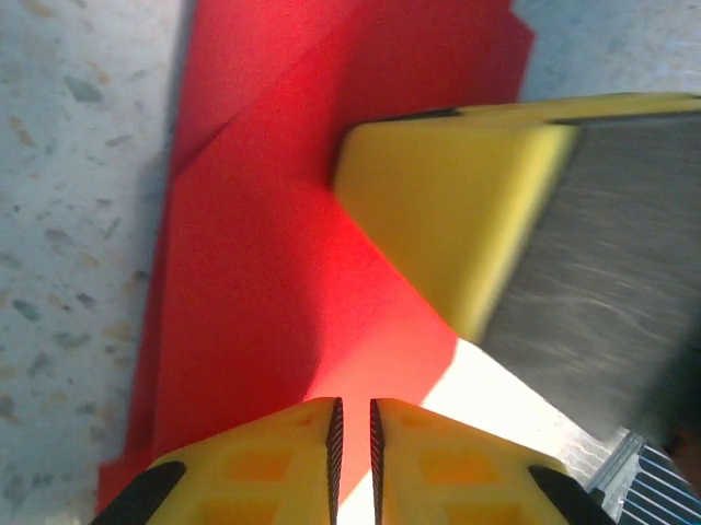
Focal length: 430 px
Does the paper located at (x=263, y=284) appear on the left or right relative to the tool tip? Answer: Left
